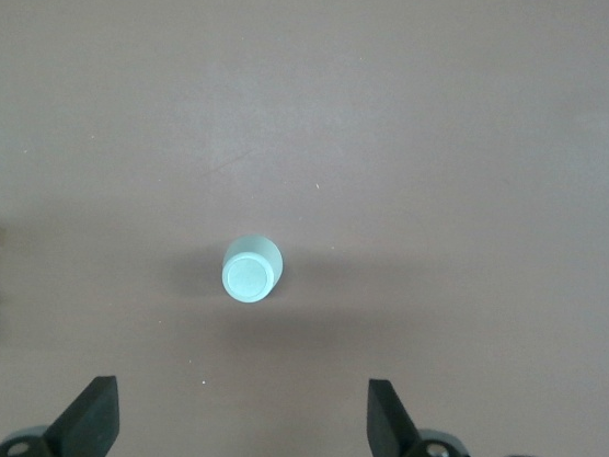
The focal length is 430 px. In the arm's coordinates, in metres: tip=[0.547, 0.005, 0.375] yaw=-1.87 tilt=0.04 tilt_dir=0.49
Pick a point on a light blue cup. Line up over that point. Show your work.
Light blue cup: pixel (252, 272)
Spot straight below the gripper: (270, 265)
Gap right in the picture ~ -0.019 m
Gap up in the picture ~ -0.007 m
Picture right, in the arm's axes = (cos(yaw), sin(yaw)) = (cos(-1.87), sin(-1.87)) = (-0.295, -0.956)
Picture up, in the arm's axes = (-sin(yaw), cos(yaw)) = (0.956, -0.295)
Move = gap right * picture right + gap up * picture up = -0.019 * (-0.295, -0.956) + (-0.007) * (0.956, -0.295) = (-0.001, 0.020) m
Target = tip + move = (0.547, 0.005) + (-0.001, 0.020) = (0.546, 0.025) m
Length of the move = sqrt((-0.001)**2 + 0.020**2) = 0.02002 m
Lined up to begin with (within 0.02 m)? 0.02002 >= 0.02, so no
